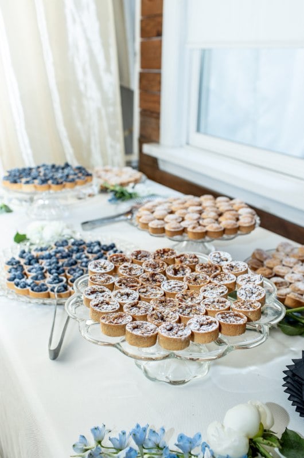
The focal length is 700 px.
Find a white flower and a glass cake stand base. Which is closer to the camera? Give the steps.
White flower: at (243, 419), depth ≈ 90.4 cm
Glass cake stand base: at (174, 370), depth ≈ 105.7 cm
Depths: 90.4 < 105.7
Closer: white flower
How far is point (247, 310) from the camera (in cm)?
101.3
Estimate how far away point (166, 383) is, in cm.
103.9
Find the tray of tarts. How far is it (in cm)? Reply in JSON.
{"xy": [174, 310], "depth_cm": 101.9}
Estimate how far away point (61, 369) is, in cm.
106.6
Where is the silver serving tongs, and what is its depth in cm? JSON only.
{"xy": [58, 347], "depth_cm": 108.7}
